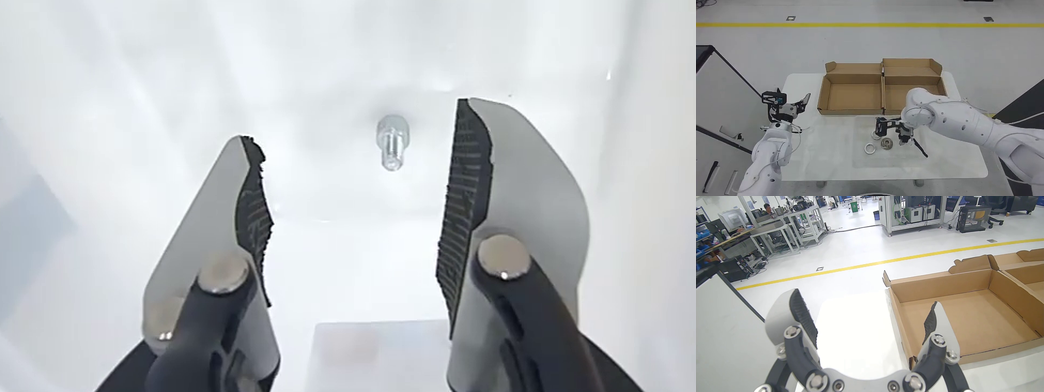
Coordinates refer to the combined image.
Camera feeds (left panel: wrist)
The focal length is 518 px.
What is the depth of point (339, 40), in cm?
17.4
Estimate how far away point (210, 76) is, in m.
0.186
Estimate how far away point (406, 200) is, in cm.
22.2
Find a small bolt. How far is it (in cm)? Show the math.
Position in the image: (389, 143)
Edge pixels: (392, 114), (392, 171)
Size in pixels = 171 - 114 = 57 px
Actual size ≈ 2.1 cm
Depth = focal length × actual size / size in pixels = 518 × 2.1 / 57 = 19.1 cm
